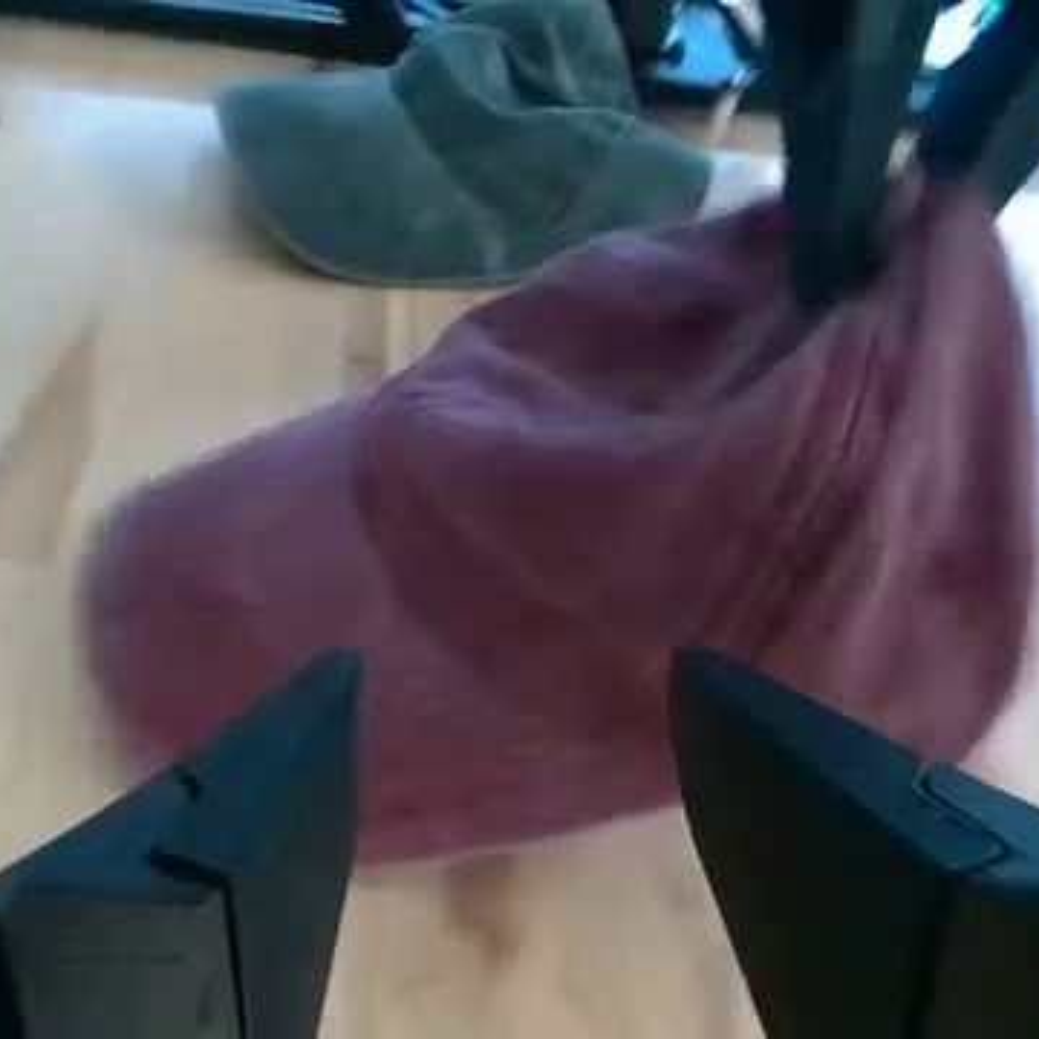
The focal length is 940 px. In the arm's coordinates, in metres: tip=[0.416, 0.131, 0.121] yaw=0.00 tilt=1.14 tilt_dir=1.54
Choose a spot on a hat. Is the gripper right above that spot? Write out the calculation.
Hat: at (659, 520)
Where the gripper would land: (449, 1031)
Error right in the image ≈ 0.028 m
Error up in the image ≈ 0.050 m
Image right, in the arm's axes = (cos(yaw), sin(yaw)) = (cos(0.00), sin(0.00)) = (1.000, 0.000)
Image up, in the arm's axes = (-sin(yaw), cos(yaw)) = (0.000, 1.000)
Move = error right · image right + error up · image up = 0.028 · (1.000, 0.000) + 0.050 · (0.000, 1.000) = (0.028, 0.050) m
Target = tip + move = (0.416, 0.131) + (0.028, 0.050) = (0.444, 0.181) m
Length of the move = √(0.028² + 0.050²) = 0.057 m
Lined up (within 0.02 m)? 0.057 ≥ 0.02, so no
